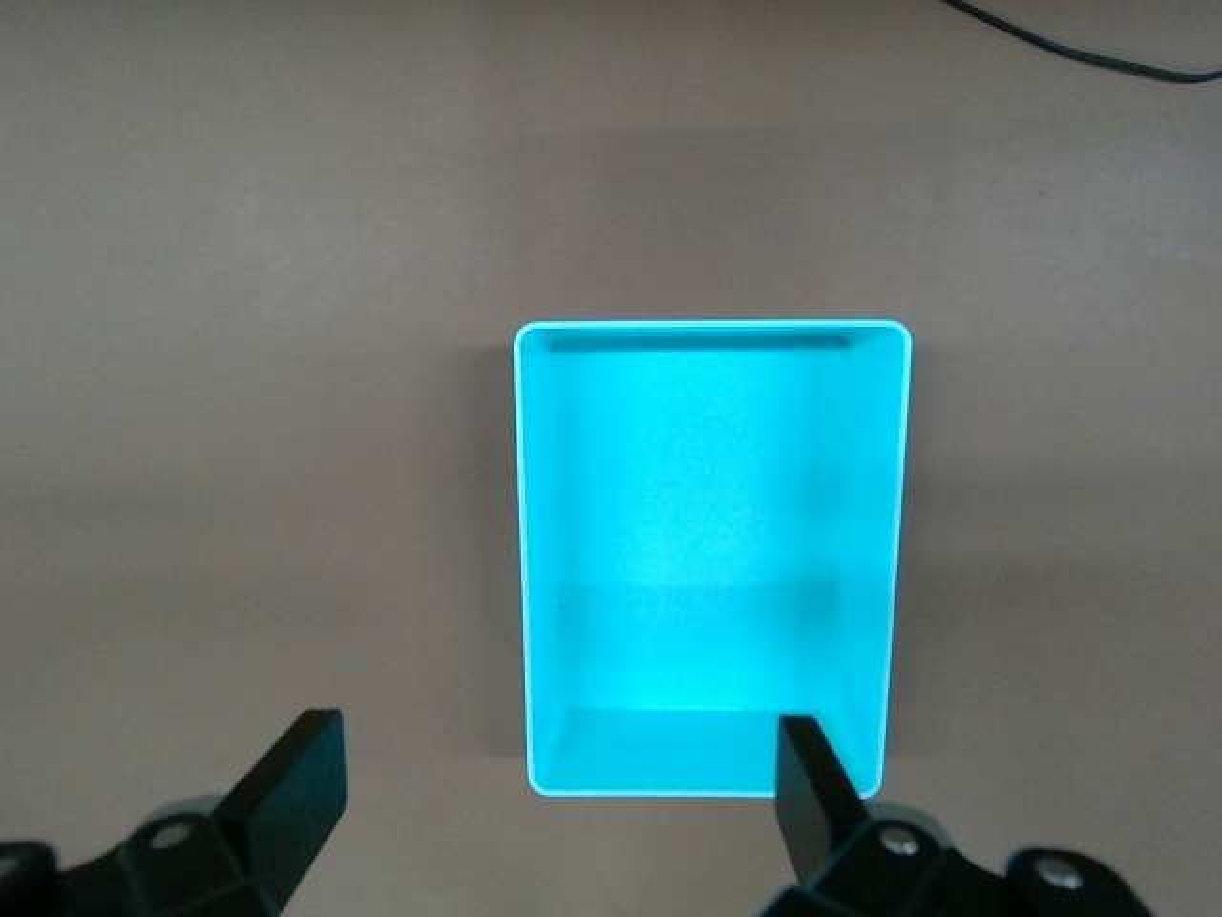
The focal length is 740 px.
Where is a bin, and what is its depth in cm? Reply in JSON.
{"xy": [711, 554], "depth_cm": 56.9}
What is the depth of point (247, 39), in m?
0.521
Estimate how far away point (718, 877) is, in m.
0.622
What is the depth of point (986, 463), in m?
0.554
